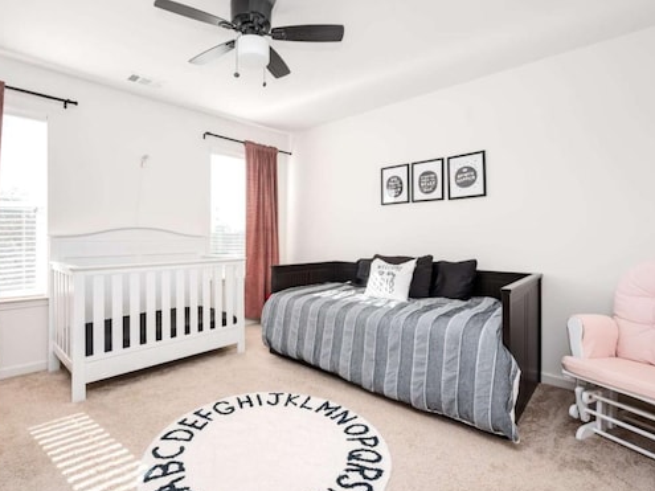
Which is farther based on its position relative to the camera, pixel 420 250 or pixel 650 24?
pixel 420 250

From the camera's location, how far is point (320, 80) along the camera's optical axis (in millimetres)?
3112

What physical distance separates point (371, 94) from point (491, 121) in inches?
42.5

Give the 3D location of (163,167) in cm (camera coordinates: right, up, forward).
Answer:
(-162, 77, 348)

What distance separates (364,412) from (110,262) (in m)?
2.42

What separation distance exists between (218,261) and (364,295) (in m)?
1.25

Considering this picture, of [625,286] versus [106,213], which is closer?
[625,286]

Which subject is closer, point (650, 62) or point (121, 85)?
point (650, 62)

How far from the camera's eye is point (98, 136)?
3033mm

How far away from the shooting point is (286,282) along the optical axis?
3.39m

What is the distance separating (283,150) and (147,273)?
2636 millimetres

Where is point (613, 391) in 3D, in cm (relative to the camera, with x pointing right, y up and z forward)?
(146, -75, 201)

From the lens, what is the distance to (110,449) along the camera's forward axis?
178cm

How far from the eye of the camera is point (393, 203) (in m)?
3.76

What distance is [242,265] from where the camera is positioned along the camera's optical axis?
3256mm

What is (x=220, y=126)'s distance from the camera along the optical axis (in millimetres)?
3953

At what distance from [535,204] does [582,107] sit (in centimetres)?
72

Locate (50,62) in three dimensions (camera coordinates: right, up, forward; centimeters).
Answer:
(-215, 142, 267)

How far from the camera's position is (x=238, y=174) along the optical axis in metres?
4.19

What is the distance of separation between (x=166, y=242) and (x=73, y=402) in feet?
5.28

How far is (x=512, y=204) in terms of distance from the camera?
3.05m

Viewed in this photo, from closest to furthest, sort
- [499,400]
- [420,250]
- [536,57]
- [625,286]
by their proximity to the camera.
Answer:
1. [499,400]
2. [625,286]
3. [536,57]
4. [420,250]

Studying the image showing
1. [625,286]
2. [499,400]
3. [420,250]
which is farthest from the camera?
[420,250]
